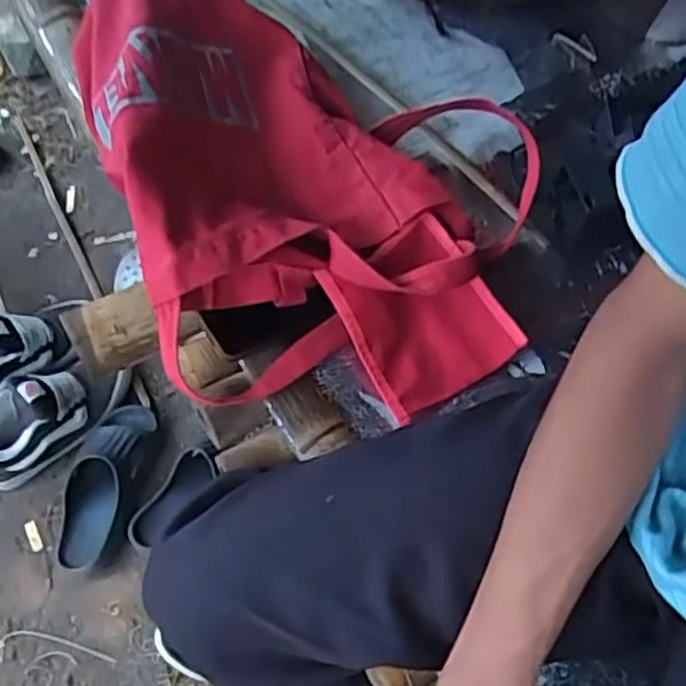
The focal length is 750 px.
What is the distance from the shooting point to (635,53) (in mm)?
801

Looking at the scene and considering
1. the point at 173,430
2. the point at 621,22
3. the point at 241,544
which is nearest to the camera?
the point at 241,544

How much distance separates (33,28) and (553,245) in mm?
556

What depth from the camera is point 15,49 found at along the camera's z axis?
157.3cm

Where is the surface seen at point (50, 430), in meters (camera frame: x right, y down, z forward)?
(-0.424, 0.129, 1.095)

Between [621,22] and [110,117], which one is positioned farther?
[621,22]

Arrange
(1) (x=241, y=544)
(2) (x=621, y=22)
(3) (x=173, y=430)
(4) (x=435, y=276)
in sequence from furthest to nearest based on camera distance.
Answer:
(3) (x=173, y=430) > (2) (x=621, y=22) > (4) (x=435, y=276) > (1) (x=241, y=544)

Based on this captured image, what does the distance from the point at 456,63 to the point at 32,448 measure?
2.545 feet

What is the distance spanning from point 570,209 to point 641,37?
0.869ft

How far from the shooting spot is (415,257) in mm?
631

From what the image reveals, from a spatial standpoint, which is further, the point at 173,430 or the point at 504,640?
the point at 173,430

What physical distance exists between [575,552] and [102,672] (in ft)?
2.674

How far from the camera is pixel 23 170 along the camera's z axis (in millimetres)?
1506

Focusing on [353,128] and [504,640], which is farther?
[353,128]

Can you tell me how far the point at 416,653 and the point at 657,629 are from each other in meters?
0.154

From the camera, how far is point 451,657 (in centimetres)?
43.1

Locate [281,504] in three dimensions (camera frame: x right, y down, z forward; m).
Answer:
(-0.041, 0.107, 0.485)

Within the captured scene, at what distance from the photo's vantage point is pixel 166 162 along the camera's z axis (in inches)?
22.91

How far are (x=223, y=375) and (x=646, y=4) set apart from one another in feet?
1.828

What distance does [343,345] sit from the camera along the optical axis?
60.7cm

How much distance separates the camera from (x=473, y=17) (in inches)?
32.13

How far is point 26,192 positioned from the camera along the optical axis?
1486mm

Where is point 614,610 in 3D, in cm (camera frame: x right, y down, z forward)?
(16.9, 16.6, 44.6)
